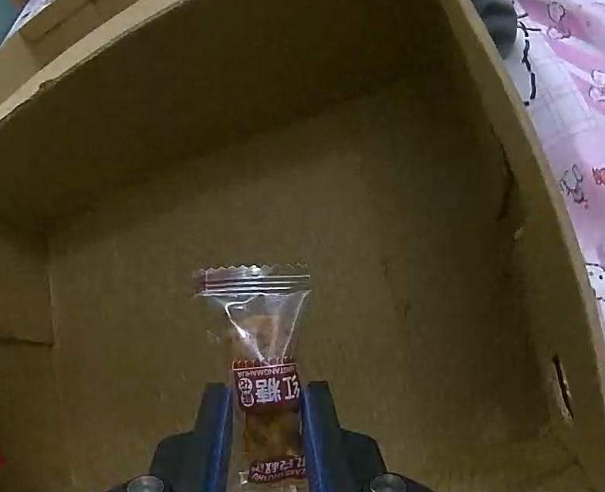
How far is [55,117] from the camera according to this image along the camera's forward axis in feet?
0.621

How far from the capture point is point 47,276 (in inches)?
11.29

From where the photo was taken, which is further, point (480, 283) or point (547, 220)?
point (480, 283)

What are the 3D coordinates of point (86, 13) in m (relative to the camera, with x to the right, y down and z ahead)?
(-0.161, -0.182, 0.308)

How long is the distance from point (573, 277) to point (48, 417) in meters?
0.286

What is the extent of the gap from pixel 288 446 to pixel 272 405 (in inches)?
0.48

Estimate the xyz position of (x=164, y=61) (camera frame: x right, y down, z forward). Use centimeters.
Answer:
(-5.4, -7.5, 17.6)

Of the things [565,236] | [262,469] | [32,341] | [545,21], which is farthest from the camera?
[32,341]

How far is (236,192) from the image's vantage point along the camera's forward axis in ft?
0.807

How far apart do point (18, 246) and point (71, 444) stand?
132 mm

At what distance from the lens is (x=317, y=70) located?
20.2 centimetres

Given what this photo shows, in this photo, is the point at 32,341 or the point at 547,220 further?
the point at 32,341

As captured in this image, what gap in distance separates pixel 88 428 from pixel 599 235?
0.290 m

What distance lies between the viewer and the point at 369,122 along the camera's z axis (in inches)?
8.91

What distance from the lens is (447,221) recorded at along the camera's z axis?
0.203 metres

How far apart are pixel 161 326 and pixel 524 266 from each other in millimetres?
181

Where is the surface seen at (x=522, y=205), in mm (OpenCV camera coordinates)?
(70, -13, 139)

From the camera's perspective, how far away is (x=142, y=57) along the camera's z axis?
0.171 meters

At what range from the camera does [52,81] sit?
16.9 centimetres

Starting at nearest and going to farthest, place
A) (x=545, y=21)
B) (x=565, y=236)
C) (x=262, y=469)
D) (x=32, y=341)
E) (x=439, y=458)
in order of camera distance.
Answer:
(x=565, y=236) < (x=262, y=469) < (x=439, y=458) < (x=545, y=21) < (x=32, y=341)

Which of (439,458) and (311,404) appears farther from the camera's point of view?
(439,458)

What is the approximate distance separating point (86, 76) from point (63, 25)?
0.203 m

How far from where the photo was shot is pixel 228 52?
180 millimetres
